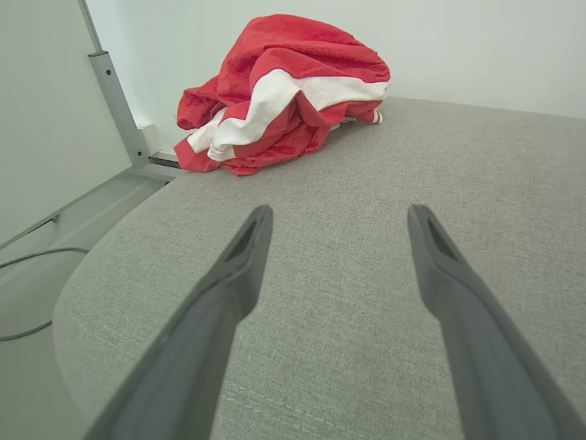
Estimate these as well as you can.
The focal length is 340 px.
Q1. How big is the red garment along its longest side?
A1. About 25.3 cm

